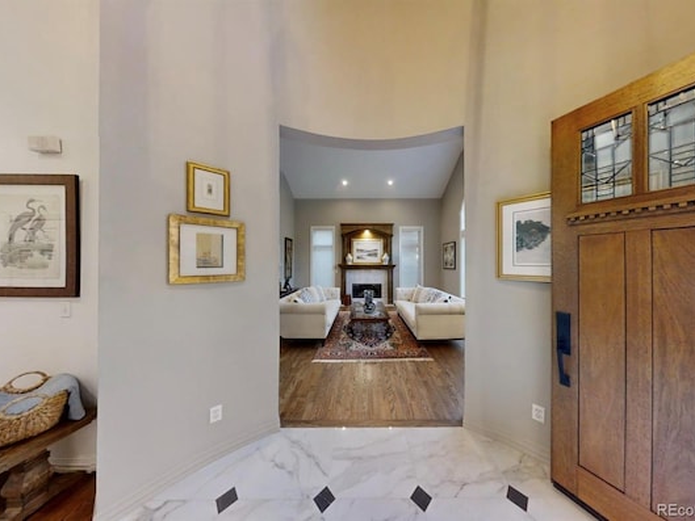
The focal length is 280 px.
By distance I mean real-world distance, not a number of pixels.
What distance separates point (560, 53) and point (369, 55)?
132 cm

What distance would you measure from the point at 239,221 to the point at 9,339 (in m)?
1.66

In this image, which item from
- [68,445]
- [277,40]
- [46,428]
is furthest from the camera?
[277,40]

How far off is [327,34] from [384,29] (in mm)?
478

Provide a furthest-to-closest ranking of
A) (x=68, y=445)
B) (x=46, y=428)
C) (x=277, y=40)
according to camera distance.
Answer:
(x=277, y=40) > (x=68, y=445) > (x=46, y=428)

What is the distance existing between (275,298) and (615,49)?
2667 mm

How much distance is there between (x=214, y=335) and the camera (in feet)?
5.88

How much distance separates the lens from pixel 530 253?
203 centimetres

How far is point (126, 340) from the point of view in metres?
1.39

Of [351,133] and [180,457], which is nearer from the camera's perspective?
[180,457]

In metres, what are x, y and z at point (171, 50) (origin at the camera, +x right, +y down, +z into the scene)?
(-1.09, -1.29, 1.58)

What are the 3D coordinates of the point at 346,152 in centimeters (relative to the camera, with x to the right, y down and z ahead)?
(-12, -267, 686)

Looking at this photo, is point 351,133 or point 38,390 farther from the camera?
point 351,133

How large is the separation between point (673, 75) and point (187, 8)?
2.55 m

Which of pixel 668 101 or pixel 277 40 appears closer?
pixel 668 101

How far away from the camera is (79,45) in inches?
63.0

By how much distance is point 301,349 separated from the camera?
14.4ft

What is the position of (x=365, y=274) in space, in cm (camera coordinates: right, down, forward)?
(48, 47, 916)

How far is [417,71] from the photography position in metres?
2.38

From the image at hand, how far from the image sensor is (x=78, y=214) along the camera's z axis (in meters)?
1.62

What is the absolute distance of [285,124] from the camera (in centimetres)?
217

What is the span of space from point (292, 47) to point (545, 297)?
2624 mm

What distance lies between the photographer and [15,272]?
1.57m
